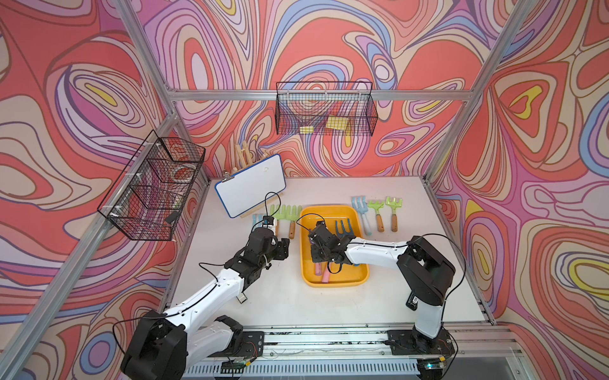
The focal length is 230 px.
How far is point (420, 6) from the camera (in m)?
0.730
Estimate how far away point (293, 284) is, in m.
0.879
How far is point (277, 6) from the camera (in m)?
0.728
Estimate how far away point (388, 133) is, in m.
1.073
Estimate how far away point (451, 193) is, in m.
1.078
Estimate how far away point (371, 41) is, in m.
0.803
